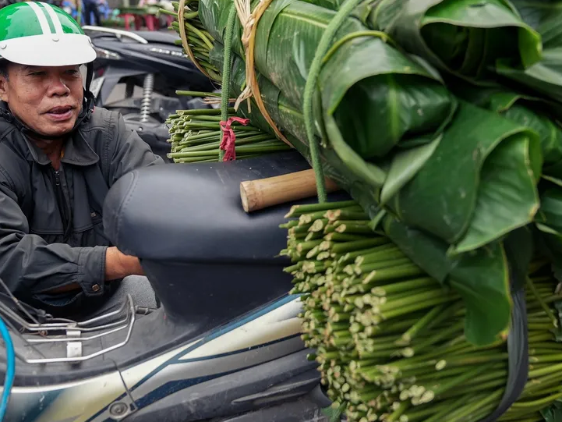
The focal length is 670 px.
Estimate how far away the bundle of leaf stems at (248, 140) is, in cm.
206.4
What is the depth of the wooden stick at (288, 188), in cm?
151.7
